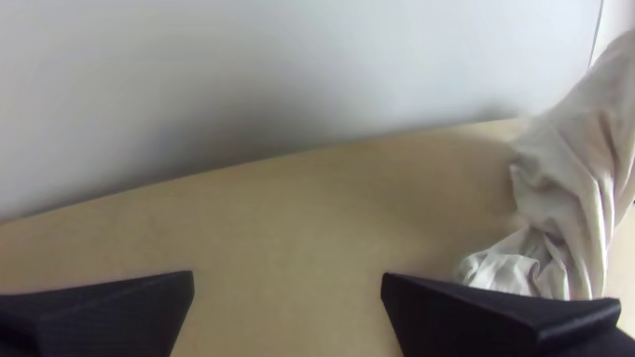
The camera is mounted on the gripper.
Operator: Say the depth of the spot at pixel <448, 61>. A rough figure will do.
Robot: The depth is 0.56 m.
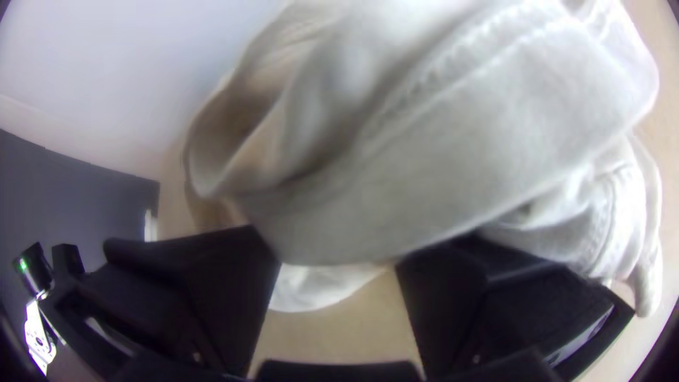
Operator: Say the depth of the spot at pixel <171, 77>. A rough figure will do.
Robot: The depth is 0.43 m.
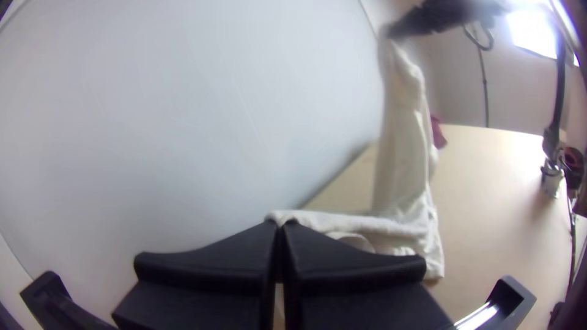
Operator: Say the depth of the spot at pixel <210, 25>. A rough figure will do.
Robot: The depth is 0.48 m.
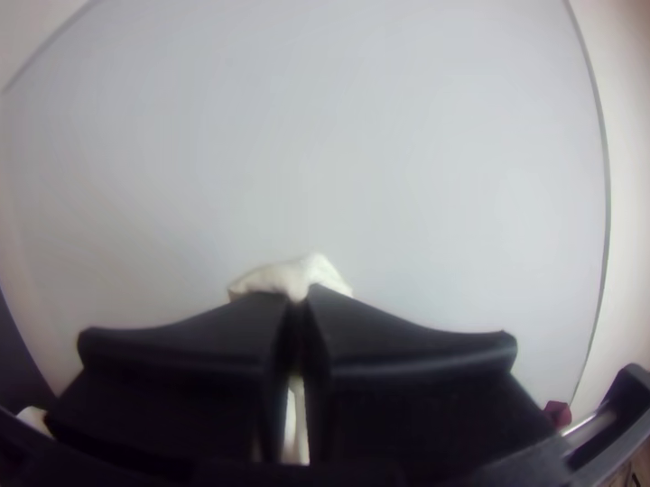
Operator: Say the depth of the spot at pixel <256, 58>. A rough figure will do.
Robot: The depth is 0.50 m.
